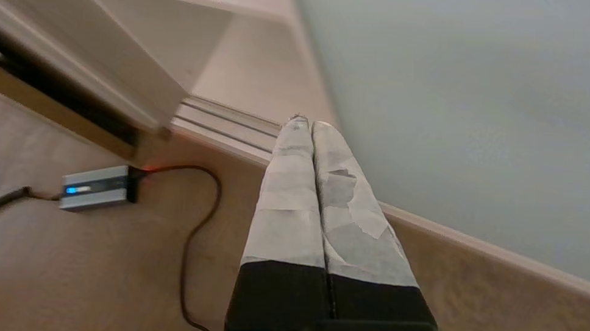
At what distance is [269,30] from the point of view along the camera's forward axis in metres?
1.121

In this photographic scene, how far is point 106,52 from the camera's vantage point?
0.832 meters

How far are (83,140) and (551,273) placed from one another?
44.93 inches

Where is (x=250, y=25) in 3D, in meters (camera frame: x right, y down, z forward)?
(-0.132, -0.415, 1.141)

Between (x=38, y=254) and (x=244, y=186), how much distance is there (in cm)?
68.6

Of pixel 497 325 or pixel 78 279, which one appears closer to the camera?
pixel 497 325

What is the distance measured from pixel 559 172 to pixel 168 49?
2.779ft

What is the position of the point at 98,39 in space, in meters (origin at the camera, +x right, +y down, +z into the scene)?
(-0.419, -0.269, 0.799)

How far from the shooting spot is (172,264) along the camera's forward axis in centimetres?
105.2

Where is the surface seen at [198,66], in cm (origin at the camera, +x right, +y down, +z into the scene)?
(-27.2, -28.1, 107.8)

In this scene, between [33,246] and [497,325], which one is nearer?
[497,325]

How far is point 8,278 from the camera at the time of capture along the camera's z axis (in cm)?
115.3

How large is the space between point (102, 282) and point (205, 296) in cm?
32.0

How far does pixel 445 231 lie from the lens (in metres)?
0.855

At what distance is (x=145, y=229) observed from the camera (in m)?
1.105

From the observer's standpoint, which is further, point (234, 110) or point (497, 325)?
point (234, 110)

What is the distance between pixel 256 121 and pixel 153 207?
39.6 centimetres

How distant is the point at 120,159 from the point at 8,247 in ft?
1.505

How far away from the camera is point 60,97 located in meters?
0.957

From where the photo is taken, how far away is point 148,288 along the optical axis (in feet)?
3.431

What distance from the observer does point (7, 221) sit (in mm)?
1224
